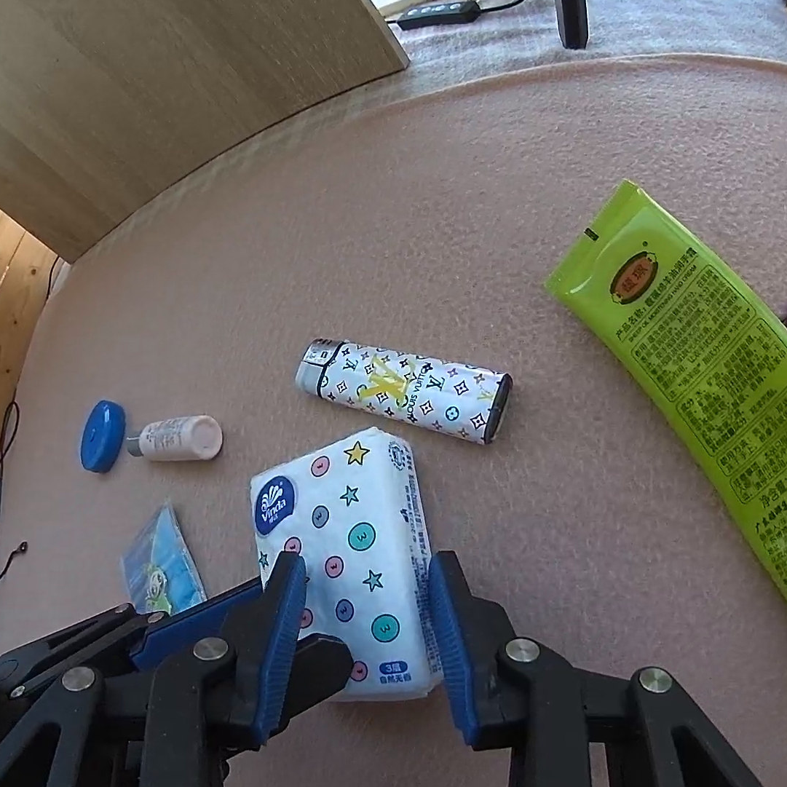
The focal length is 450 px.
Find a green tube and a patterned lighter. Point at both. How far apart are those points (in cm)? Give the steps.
Green tube: pixel (734, 424), depth ≈ 8.3 cm
Patterned lighter: pixel (407, 392), depth ≈ 14.3 cm
Difference in the image plane ≈ 7.8 cm
Depth difference = 14.3 − 8.3 = 6.0 cm
Straight-line distance = √(difference in the image plane² + depth difference²) = √(7.8² + 6.0²) = 9.8 cm
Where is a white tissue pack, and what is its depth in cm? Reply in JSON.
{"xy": [356, 526], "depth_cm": 12.1}
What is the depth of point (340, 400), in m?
0.160
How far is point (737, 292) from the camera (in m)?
0.077
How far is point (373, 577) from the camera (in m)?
0.115
